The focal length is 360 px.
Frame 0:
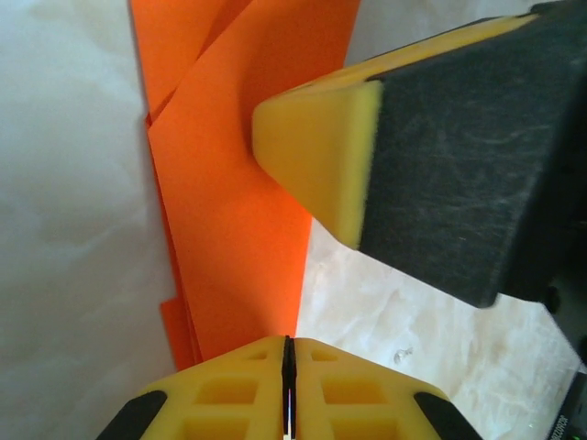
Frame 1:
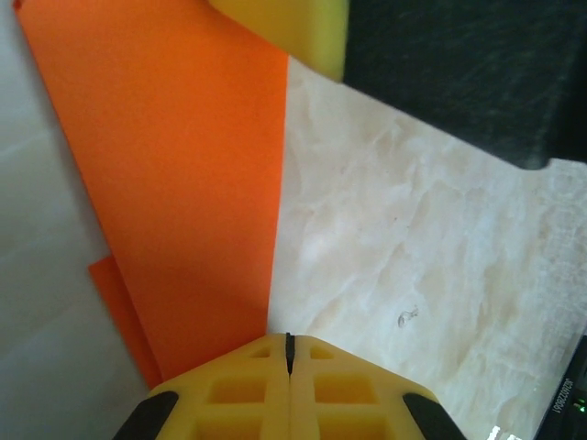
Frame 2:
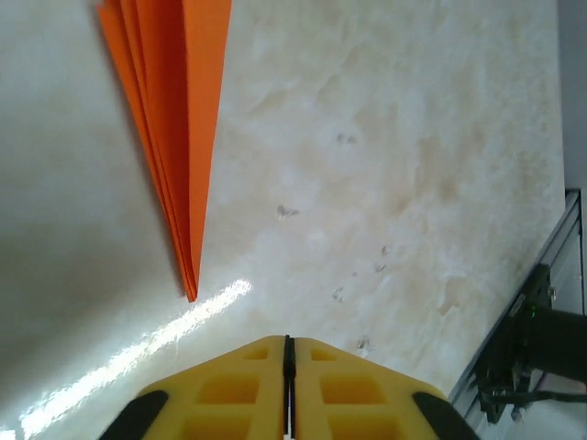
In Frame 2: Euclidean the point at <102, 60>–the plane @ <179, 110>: 2.6 cm
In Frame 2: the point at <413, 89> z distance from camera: 22.3 cm
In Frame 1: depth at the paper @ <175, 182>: 7.4 cm
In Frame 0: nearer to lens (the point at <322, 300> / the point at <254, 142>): the point at <254, 142>
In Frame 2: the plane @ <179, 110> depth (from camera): 12.2 cm
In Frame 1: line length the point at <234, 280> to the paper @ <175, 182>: 2.7 cm
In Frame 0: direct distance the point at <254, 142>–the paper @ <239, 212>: 1.9 cm
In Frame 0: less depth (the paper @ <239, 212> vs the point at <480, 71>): the point at <480, 71>
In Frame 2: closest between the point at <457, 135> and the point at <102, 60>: the point at <102, 60>
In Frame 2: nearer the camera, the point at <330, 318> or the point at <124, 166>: the point at <124, 166>
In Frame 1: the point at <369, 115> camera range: 11.2 cm
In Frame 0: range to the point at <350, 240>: 7.9 cm
